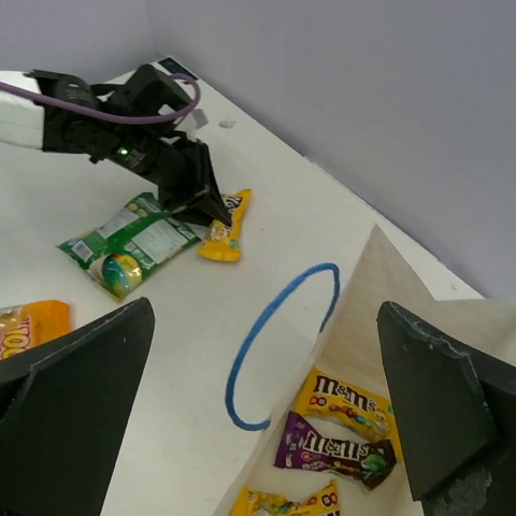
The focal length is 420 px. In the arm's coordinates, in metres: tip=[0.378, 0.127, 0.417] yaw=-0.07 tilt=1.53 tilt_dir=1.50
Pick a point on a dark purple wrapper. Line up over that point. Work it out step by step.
Dark purple wrapper: at (330, 452)
Spot straight below the gripper: (253, 488)
Offset right in the picture ≈ 0.084 m
Offset up in the picture ≈ 0.038 m
Picture right, in the arm's axes = (cos(yaw), sin(yaw)) = (cos(-0.07), sin(-0.07)) = (0.998, -0.070)
Picture up, in the arm's axes = (-sin(yaw), cos(yaw)) = (0.070, 0.998)
Move = offset right × picture right + offset up × picture up = 0.084 × (0.998, -0.070) + 0.038 × (0.070, 0.998) = (0.086, 0.032) m
New position = tip + move = (0.378, 0.127) + (0.086, 0.032) = (0.464, 0.159) m
Distance to move = √(0.086² + 0.032²) = 0.092 m
Lined up already (within 0.02 m)? 0.092 ≥ 0.02, so no
